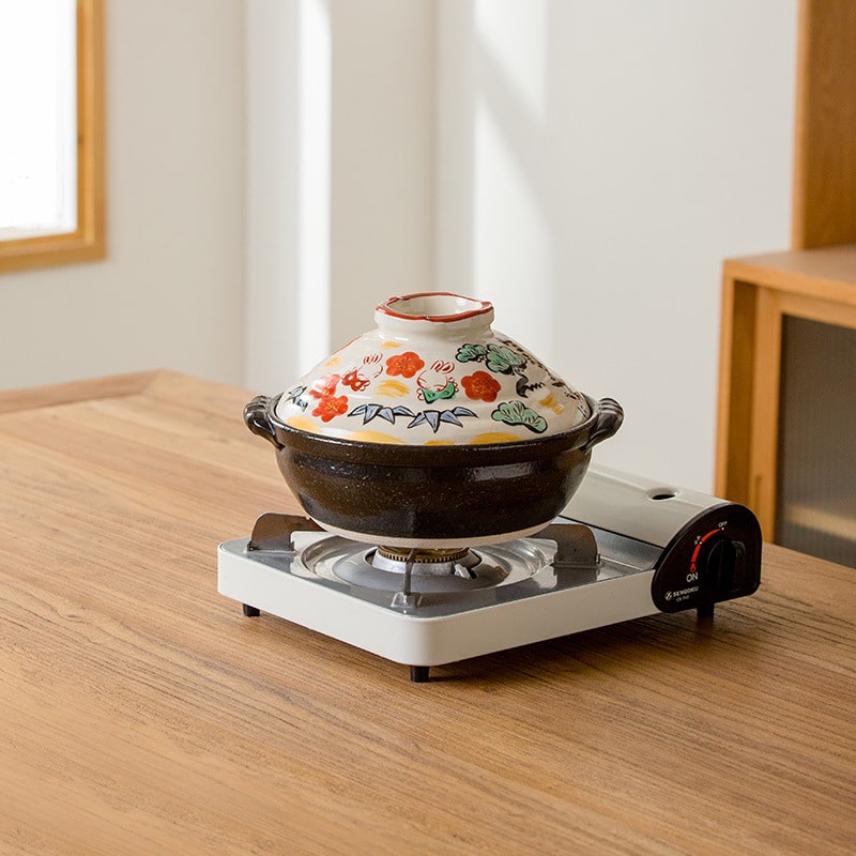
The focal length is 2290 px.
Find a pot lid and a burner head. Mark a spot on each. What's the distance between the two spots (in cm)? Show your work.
Pot lid: pixel (432, 382), depth: about 149.8 cm
Burner head: pixel (426, 561), depth: about 156.9 cm
Difference in the image plane: about 12.1 cm
Depth difference = 156.9 - 149.8 = 7.1 cm
Total distance = sqrt(difference in the image plane^2 + depth difference^2) = sqrt(12.1^2 + 7.1^2) = 14.0 cm
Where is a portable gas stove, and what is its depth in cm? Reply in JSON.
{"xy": [504, 579], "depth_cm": 157.0}
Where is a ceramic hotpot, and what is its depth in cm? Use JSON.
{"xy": [433, 431], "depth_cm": 148.2}
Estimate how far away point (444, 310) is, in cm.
155.5
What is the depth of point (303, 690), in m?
1.490
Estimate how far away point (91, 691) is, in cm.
148.4
